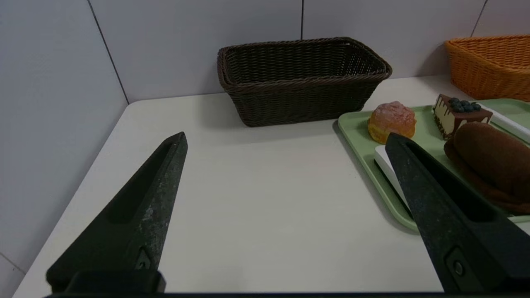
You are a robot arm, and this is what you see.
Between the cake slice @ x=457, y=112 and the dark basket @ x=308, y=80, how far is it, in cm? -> 24.6
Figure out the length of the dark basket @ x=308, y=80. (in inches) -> 10.9
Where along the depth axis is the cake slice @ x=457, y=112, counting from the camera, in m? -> 0.424
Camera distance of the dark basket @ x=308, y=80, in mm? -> 418
